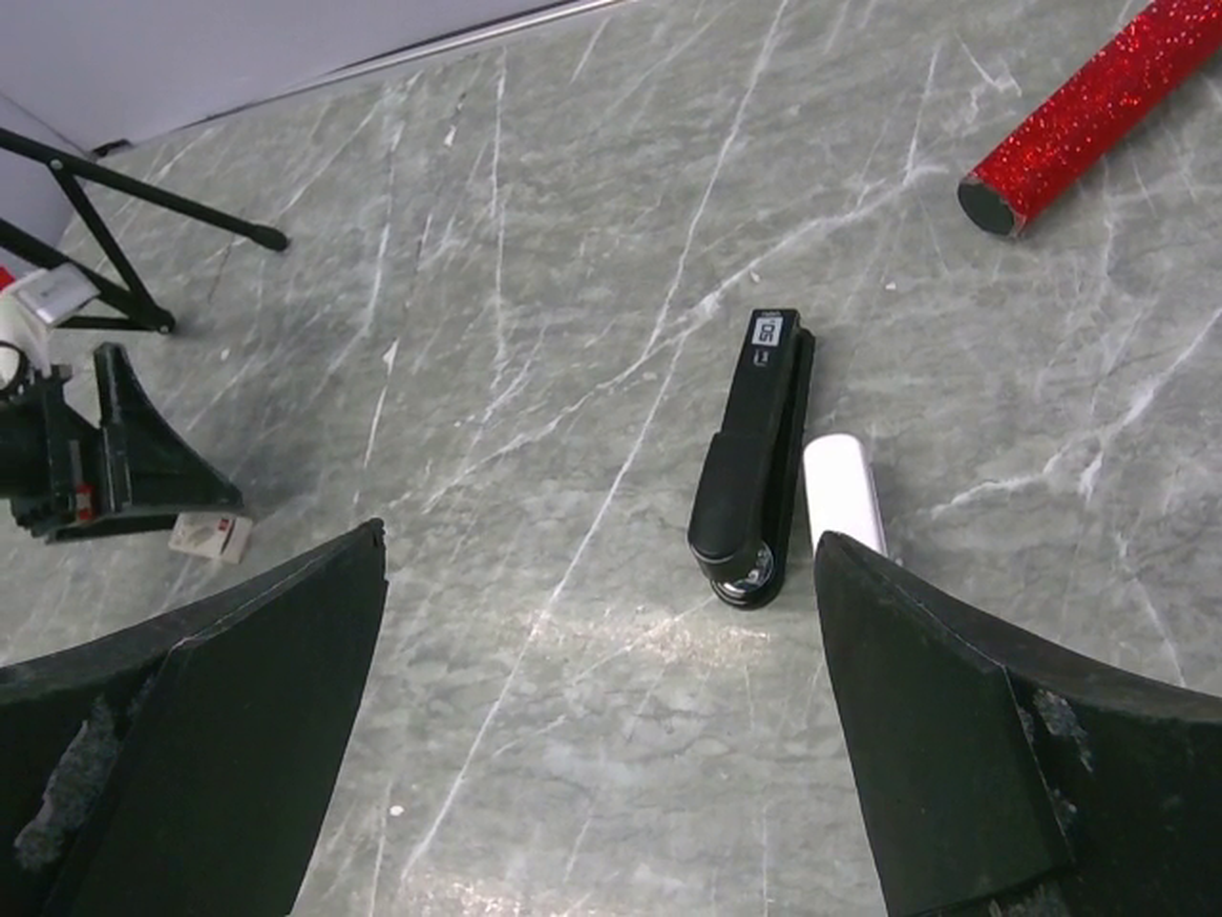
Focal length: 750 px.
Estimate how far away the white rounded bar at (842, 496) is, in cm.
32.0
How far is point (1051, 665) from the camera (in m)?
0.08
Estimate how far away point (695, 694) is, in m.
0.36
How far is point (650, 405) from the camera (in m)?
0.43
